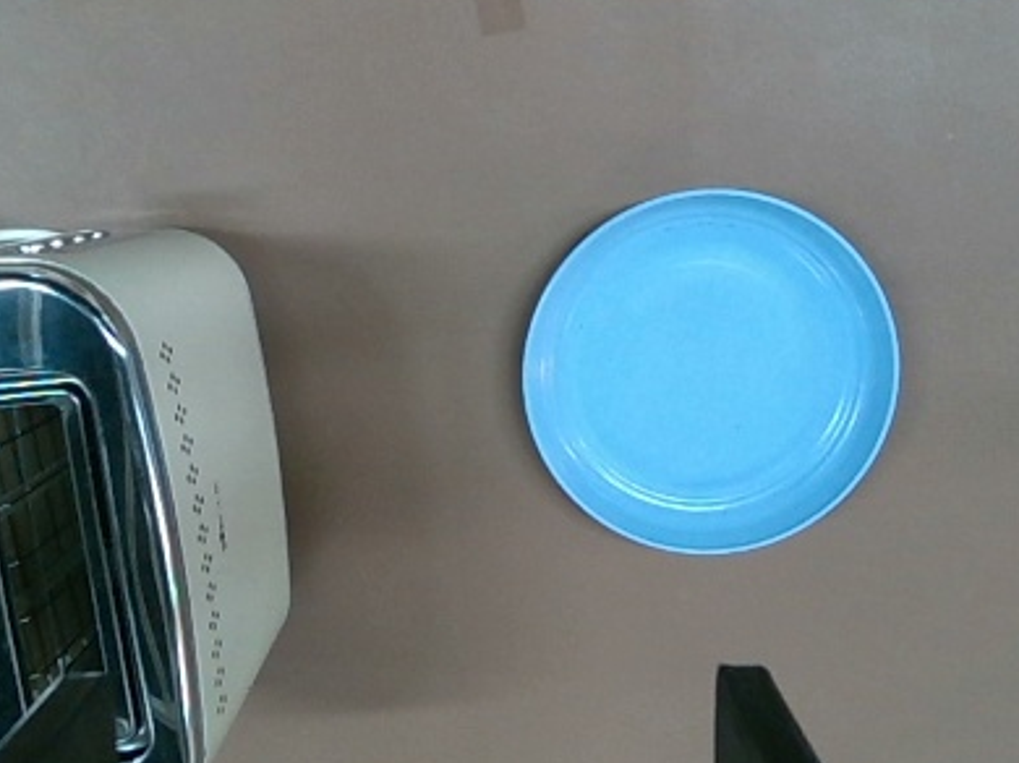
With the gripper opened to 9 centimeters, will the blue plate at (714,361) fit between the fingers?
no
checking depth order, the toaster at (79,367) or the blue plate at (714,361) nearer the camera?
the toaster
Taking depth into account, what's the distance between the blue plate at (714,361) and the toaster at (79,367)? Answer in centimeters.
approx. 32.5 centimeters
